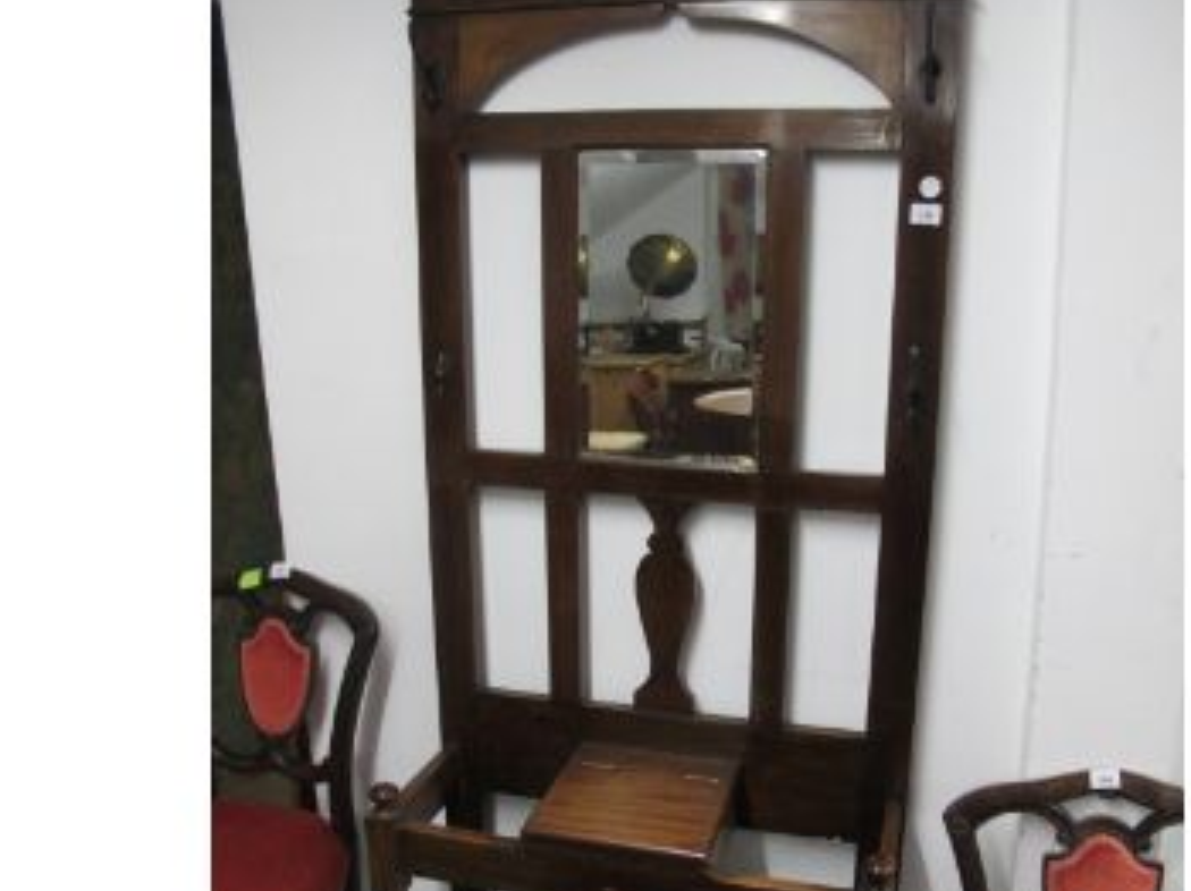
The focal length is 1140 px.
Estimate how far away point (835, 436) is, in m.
1.671
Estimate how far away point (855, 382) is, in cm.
164.8
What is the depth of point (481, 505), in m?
1.852
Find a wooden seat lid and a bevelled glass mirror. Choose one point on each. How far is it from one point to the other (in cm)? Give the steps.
Wooden seat lid: pixel (638, 800), depth ≈ 165.1 cm
Bevelled glass mirror: pixel (672, 304), depth ≈ 164.5 cm
Offset across the image ≈ 72.1 cm
Depth offset = 165.1 − 164.5 = 0.6 cm
Distance = √(offset across the image² + depth offset²) = √(72.1² + 0.6²) = 72.1 cm
